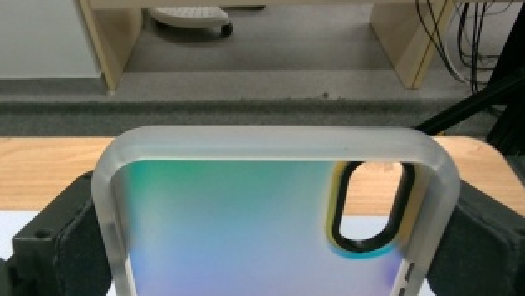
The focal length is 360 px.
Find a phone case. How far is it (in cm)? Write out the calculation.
Pixel: (246, 286)
Opposite edges: (105, 244), (437, 244)
Apparent size = 437 - 105 = 332 px
True size ≈ 6.9 cm
Depth = focal length · true size / apparent size = 360 · 6.9 / 332 = 7.5 cm
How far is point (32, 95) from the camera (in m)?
1.446
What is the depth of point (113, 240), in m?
0.073
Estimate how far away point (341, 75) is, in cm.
147.8
